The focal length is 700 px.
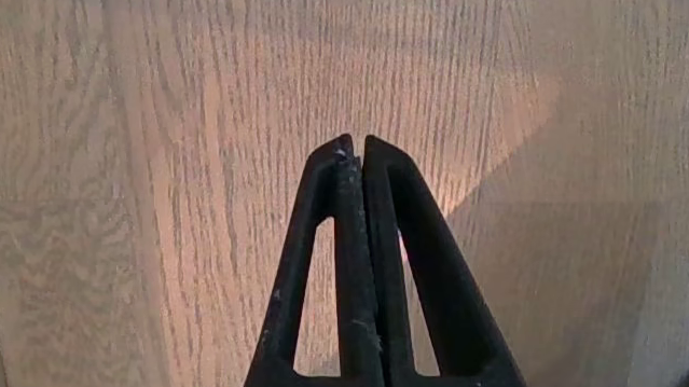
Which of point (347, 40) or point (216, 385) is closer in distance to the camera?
point (347, 40)

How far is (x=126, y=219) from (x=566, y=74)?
0.329 m

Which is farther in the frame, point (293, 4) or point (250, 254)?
point (250, 254)

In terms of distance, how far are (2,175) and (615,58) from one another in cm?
43.8

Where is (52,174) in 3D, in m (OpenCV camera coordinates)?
(-0.215, -0.014, 0.503)

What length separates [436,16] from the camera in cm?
46.3

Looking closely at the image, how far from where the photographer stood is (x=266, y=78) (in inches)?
18.81

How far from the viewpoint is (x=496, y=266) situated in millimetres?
534

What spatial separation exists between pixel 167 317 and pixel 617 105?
0.369 metres

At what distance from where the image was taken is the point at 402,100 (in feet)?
1.593

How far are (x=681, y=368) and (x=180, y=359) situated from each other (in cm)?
40.2

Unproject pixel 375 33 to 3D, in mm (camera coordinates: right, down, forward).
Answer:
(20, -105, 467)

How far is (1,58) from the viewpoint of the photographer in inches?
18.41

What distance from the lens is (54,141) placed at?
0.493m

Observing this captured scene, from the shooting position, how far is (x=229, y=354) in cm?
56.6

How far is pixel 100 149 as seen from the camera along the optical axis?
496 millimetres

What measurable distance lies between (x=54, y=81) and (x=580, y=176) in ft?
1.229

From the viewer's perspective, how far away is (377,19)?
0.463 metres

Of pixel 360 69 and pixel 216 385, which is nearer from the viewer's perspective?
pixel 360 69

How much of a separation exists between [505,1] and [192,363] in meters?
0.366

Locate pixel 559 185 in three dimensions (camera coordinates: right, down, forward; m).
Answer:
(0.152, -0.005, 0.510)
